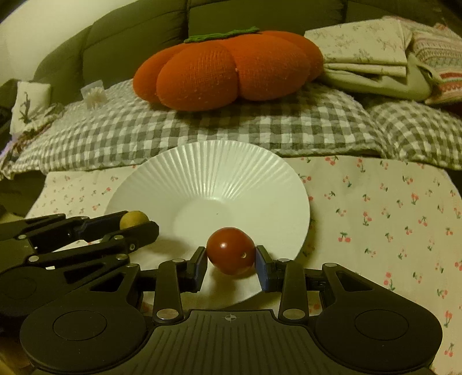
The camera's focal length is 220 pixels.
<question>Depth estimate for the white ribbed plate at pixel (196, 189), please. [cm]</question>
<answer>25.4 cm, roughly.</answer>
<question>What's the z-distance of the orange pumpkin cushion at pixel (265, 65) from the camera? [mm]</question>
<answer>Its depth is about 245 mm.</answer>
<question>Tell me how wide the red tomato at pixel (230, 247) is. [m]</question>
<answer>0.032 m</answer>
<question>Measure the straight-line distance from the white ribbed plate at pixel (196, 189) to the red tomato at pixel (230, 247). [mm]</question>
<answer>Straight line: 139 mm.</answer>
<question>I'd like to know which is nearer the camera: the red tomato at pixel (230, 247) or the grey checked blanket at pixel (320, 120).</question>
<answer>the red tomato</answer>
